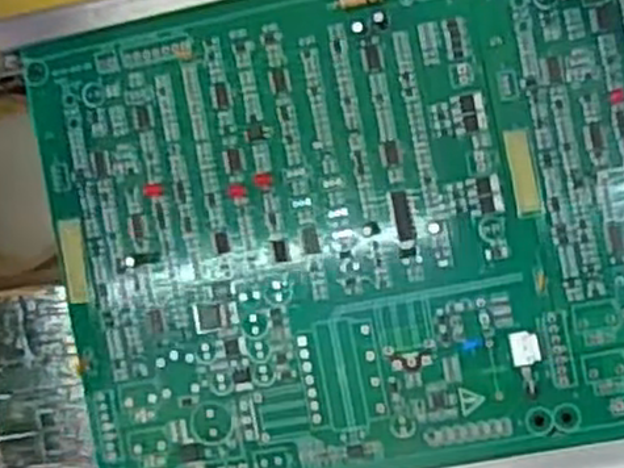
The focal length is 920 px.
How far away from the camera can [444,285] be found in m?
0.35

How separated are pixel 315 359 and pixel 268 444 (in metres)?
0.04

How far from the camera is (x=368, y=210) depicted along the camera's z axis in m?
0.35

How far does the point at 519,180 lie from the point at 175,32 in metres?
0.15

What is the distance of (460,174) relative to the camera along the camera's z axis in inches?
13.63

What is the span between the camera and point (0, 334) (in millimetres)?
478

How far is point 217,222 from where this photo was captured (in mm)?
363

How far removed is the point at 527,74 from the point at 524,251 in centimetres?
6.7

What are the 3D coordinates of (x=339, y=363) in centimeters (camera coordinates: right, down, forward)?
(1.1, 5.0, 35.6)

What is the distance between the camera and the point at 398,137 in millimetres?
350

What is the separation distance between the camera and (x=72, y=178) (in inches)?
14.65

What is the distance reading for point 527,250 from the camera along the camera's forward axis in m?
0.34

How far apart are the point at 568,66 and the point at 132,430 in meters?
0.22

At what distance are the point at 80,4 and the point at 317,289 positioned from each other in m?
0.14

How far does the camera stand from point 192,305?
365 mm

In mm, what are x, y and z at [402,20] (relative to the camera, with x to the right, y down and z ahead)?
(35, -81, 348)

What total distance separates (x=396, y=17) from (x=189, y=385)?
0.16 m

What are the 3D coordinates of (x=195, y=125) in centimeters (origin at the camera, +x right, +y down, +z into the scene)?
(-4.5, -4.3, 36.3)
